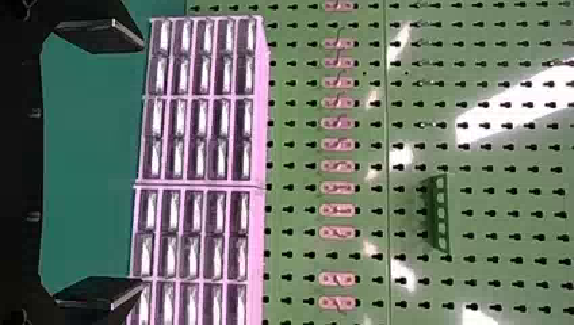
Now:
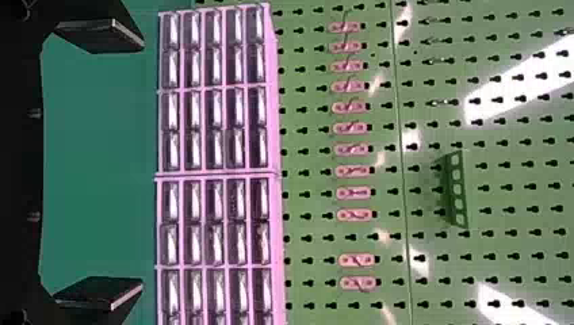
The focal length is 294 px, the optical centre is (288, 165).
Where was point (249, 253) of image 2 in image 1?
[225, 269]
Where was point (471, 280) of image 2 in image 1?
[451, 306]
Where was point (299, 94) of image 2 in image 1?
[289, 107]
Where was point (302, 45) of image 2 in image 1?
[295, 59]
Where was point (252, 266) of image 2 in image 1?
[227, 281]
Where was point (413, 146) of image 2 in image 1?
[399, 167]
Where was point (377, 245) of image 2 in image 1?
[358, 265]
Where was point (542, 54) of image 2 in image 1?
[529, 84]
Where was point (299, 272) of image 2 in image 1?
[278, 289]
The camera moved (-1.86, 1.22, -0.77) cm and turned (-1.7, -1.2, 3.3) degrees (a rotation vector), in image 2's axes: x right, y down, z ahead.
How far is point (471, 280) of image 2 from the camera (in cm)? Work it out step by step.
In image 1: (451, 306)
Lens distortion: small
Without the rotation = (451, 306) rotated by (1.7, 1.2, -3.3) degrees = (465, 287)
Disparity in y = 287 − 280 = 7 px, too small to triangulate
Depth ≈ 63.2 cm
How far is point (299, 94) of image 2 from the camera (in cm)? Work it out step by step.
In image 1: (289, 107)
Lens distortion: small
Without the rotation = (289, 107) rotated by (1.7, 1.2, -3.3) degrees = (292, 98)
Disparity in x = 292 − 299 = -7 px, too small to triangulate
Depth ≈ 69.2 cm
